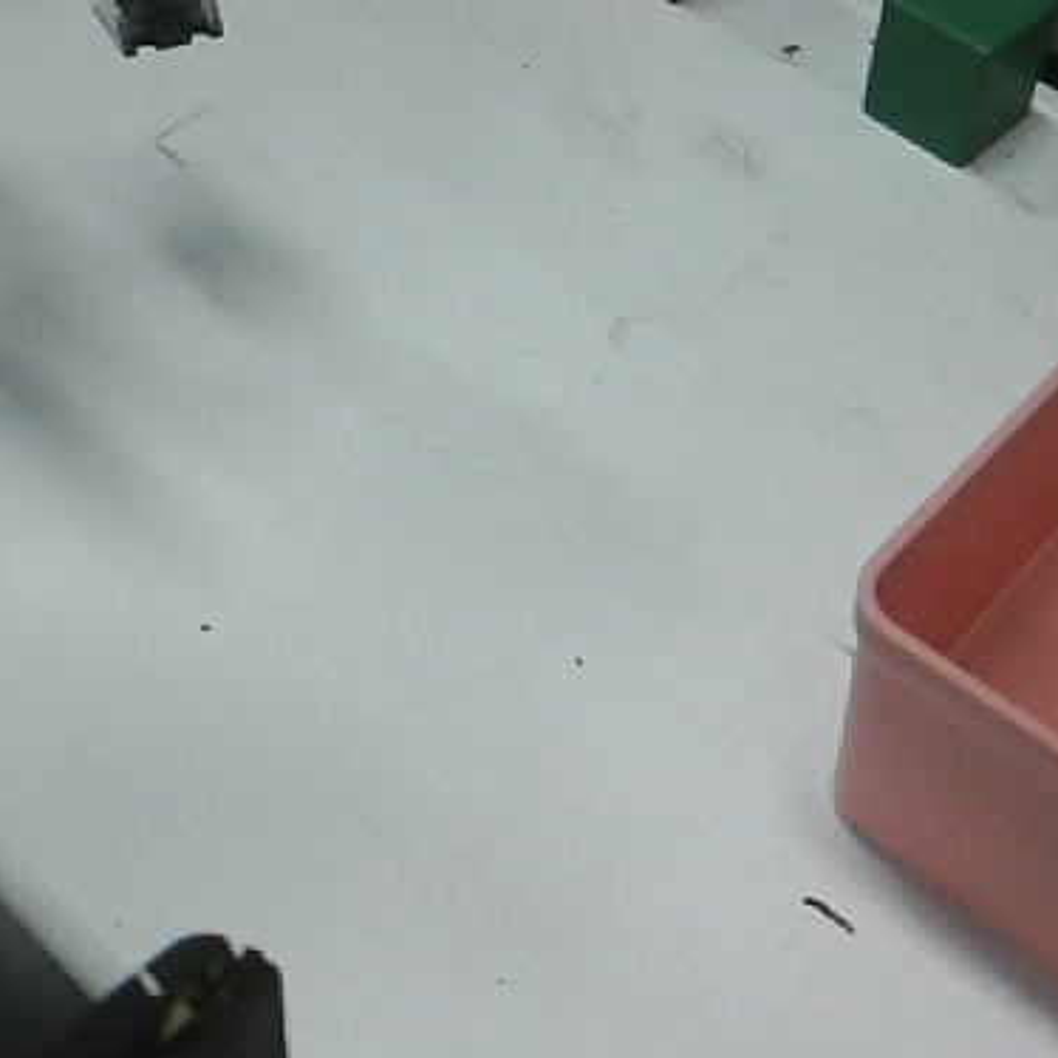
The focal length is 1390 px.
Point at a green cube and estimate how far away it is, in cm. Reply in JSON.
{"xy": [954, 63], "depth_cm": 50.7}
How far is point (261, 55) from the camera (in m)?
0.542
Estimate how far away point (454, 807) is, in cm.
37.8
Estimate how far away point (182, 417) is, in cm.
44.3
